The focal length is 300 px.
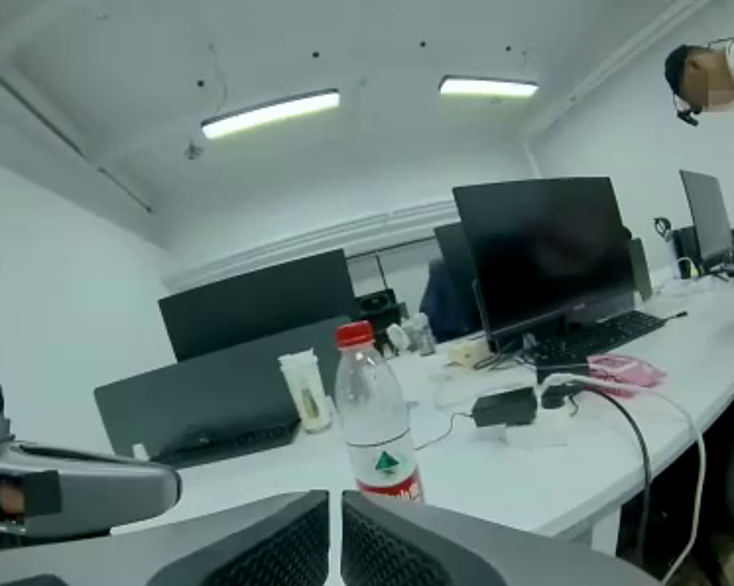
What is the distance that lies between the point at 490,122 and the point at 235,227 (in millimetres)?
3578

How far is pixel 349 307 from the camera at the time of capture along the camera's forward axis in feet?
3.027

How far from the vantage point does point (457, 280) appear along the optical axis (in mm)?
986

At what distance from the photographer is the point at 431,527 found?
2.57 inches

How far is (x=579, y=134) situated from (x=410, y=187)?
7.051 feet

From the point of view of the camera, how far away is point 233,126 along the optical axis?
7.183 ft

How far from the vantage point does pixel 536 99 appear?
132.77 inches

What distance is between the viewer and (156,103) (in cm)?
205.4

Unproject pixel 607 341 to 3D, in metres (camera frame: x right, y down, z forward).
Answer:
(0.610, 0.098, 0.638)

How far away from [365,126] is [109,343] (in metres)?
3.371

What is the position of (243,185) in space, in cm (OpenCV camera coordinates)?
(-142.2, -129.5, 328.3)

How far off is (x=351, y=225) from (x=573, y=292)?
2767 mm

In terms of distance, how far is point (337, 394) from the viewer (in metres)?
0.254

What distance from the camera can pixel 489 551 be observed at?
0.053 metres

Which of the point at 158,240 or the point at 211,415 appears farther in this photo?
the point at 158,240

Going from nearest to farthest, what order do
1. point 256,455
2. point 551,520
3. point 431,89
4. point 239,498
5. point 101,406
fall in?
point 551,520 < point 239,498 < point 256,455 < point 101,406 < point 431,89

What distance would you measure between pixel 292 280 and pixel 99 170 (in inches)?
114.44

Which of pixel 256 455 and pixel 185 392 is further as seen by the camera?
pixel 185 392

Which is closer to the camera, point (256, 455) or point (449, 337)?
point (256, 455)

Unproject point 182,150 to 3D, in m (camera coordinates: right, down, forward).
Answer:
(-1.868, -1.555, 2.684)

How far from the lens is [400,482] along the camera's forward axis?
0.723 feet

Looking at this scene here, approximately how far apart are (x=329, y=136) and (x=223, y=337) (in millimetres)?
3200

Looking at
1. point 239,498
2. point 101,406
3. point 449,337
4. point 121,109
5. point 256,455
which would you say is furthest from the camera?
point 121,109
